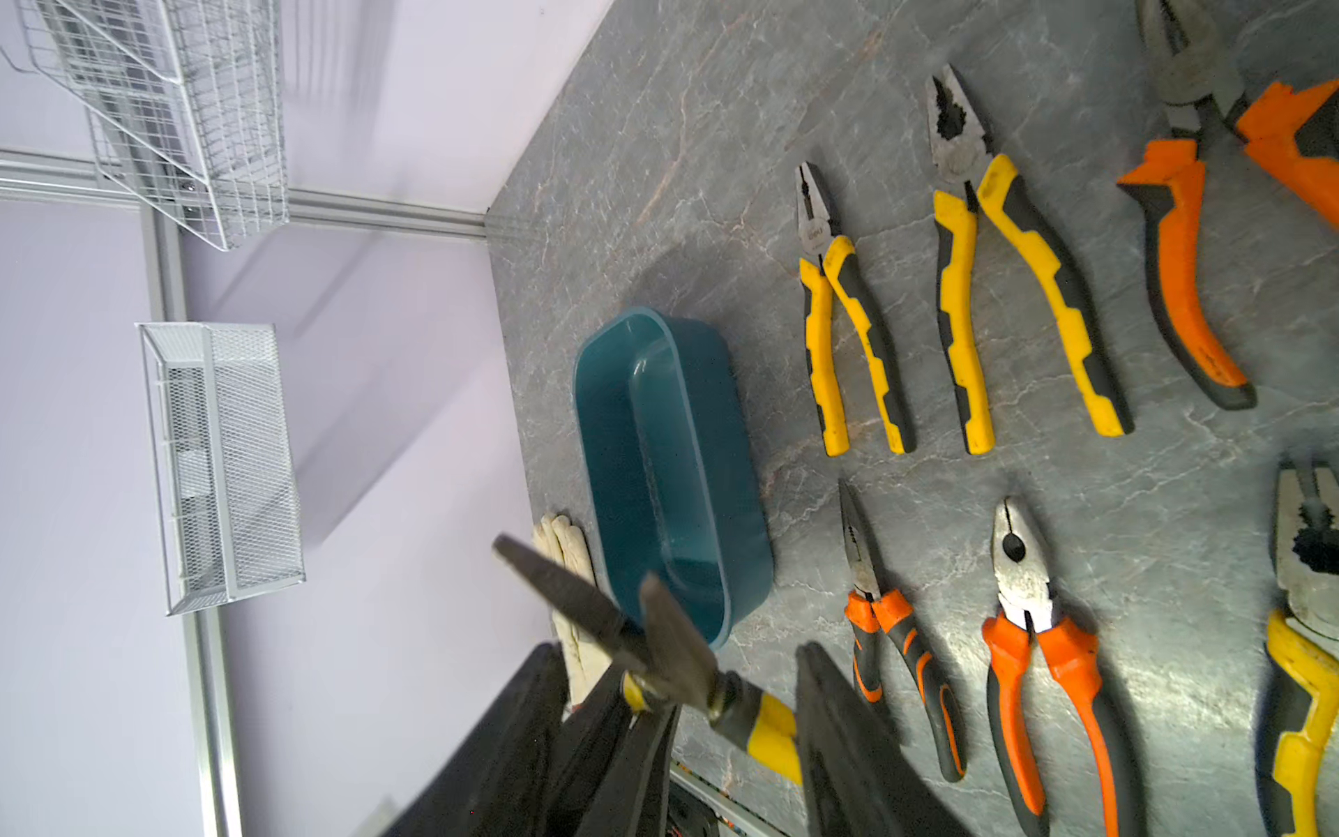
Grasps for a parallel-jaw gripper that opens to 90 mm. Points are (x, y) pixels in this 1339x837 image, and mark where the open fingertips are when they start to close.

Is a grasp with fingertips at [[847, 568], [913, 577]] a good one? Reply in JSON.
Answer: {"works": true}

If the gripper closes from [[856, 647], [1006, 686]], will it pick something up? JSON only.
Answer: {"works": false, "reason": "blocked"}

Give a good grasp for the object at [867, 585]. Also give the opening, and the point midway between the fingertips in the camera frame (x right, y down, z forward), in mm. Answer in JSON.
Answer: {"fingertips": [[838, 631], [939, 598]], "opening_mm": 77, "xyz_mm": [131, 121, 292]}

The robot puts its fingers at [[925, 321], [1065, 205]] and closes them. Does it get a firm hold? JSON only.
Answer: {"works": true}

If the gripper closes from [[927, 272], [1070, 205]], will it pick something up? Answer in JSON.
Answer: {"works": true}

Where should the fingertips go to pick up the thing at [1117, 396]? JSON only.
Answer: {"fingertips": [[921, 278], [1089, 206]]}

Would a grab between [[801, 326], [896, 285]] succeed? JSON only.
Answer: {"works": true}

